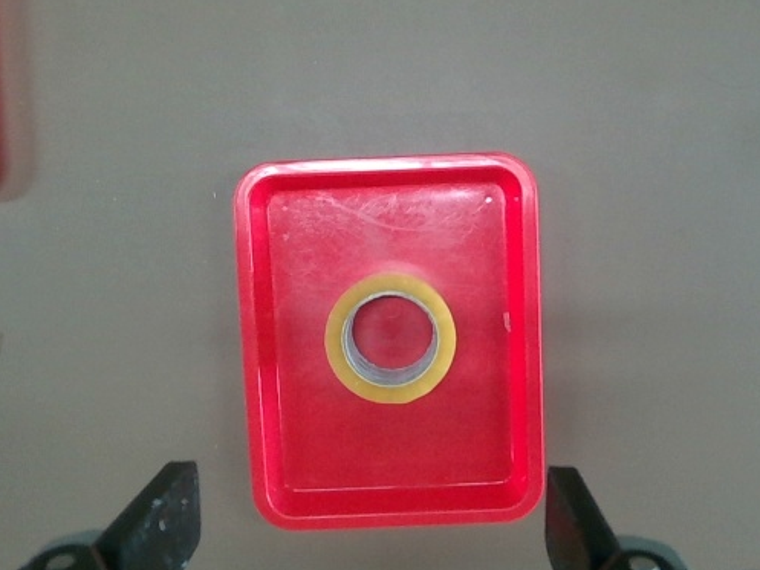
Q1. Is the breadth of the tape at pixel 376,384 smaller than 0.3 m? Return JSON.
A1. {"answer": true}

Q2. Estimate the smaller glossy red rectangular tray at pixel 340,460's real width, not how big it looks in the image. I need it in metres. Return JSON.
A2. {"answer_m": 0.263}

